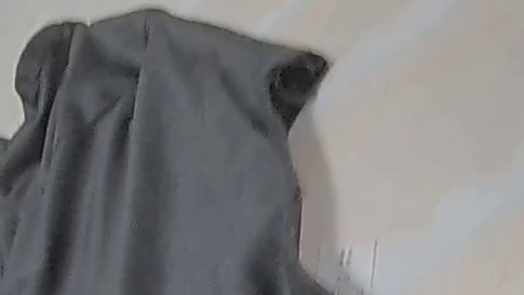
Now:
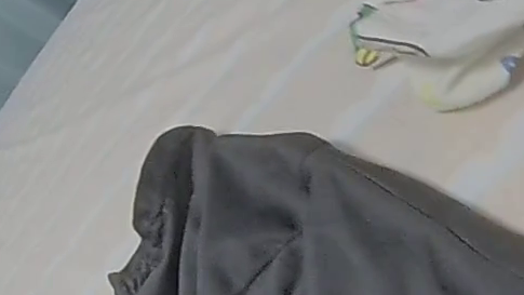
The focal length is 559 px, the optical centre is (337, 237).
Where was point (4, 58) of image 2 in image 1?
out of view
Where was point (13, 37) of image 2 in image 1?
out of view
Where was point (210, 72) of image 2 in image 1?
out of view
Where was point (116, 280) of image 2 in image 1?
out of view
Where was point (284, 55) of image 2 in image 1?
out of view
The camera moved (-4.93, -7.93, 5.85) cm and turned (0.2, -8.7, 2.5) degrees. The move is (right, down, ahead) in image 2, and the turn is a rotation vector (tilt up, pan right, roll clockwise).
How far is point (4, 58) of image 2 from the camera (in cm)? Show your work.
Match in image 1: out of view, so can't triangulate
Depth ≈ 137.1 cm
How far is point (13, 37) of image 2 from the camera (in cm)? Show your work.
Match in image 1: out of view, so can't triangulate
Depth ≈ 133.4 cm
